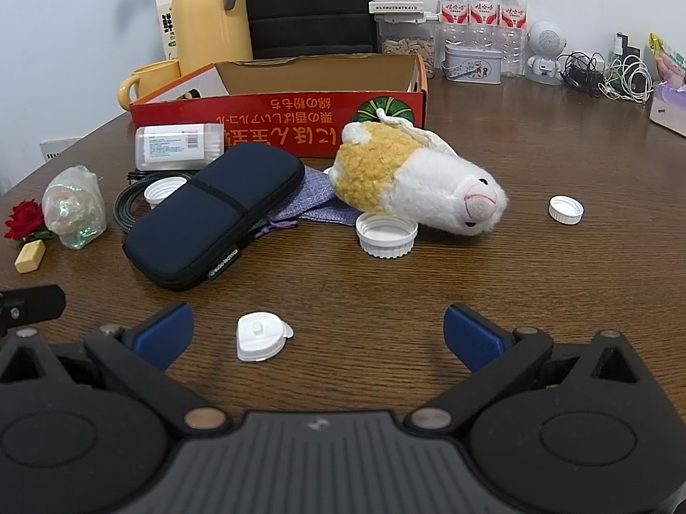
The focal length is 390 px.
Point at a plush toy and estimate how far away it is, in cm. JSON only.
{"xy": [392, 167], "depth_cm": 23.2}
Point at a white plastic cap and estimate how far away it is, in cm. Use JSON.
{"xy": [263, 333], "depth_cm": 19.0}
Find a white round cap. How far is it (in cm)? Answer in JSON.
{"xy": [565, 209], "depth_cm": 26.1}
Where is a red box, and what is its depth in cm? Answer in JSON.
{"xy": [294, 104], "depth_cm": 35.4}
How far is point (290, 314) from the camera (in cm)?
21.2
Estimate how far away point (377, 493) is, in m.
0.04
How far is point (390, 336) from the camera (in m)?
0.19
